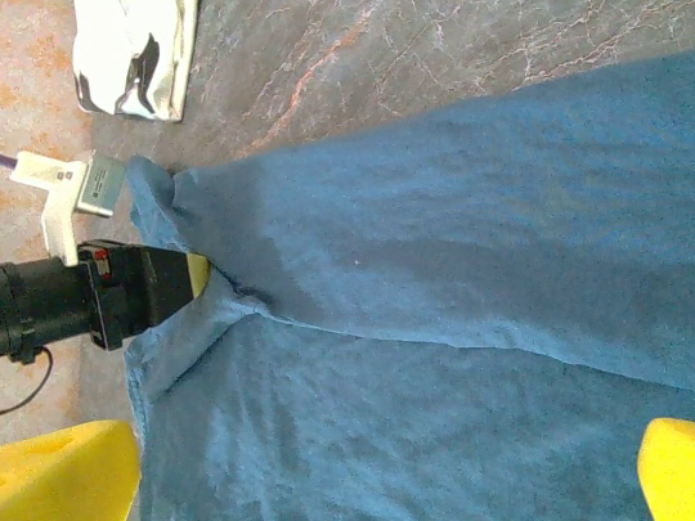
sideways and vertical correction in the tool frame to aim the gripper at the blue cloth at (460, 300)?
Move the gripper 3.7 cm to the right and 6.0 cm down.

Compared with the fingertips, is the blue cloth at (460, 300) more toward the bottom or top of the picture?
The blue cloth at (460, 300) is nearer the top of the picture than the fingertips.

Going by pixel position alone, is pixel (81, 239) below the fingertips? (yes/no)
No.

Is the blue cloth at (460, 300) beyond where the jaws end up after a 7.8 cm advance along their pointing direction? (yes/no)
yes

